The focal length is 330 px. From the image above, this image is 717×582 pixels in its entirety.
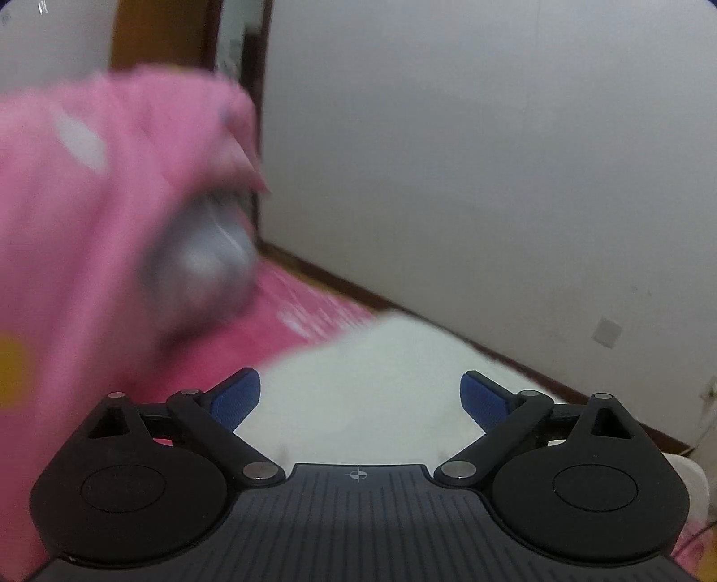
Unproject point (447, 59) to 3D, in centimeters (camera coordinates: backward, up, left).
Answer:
(-85.1, 75.1, -28.1)

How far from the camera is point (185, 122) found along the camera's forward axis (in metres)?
0.339

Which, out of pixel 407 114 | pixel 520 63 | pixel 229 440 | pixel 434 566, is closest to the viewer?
pixel 434 566

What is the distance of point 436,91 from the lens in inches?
36.20

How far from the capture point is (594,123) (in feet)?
2.183

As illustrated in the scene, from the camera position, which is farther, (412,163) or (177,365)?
(412,163)

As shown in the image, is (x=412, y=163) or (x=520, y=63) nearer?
(x=520, y=63)

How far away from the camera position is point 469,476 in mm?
58

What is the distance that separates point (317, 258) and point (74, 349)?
137.0cm

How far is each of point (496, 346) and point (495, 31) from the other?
1065 mm

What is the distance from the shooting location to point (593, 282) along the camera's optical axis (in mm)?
832

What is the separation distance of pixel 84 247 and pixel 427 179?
1037mm

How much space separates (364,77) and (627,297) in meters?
1.165

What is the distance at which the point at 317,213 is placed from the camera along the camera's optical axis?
4.750 feet

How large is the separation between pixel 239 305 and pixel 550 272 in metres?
0.889

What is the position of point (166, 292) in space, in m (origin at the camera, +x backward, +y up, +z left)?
(-0.323, 0.003, 0.210)

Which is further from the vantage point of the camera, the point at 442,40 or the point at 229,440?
the point at 442,40

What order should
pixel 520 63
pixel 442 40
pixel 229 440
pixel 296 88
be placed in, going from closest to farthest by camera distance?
pixel 229 440, pixel 520 63, pixel 442 40, pixel 296 88

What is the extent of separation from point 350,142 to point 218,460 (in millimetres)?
1296

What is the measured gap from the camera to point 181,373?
0.350m

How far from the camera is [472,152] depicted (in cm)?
93.4

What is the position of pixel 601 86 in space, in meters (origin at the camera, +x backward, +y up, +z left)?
(-0.604, 0.575, -0.667)

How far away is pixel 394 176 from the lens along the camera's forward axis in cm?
113.8
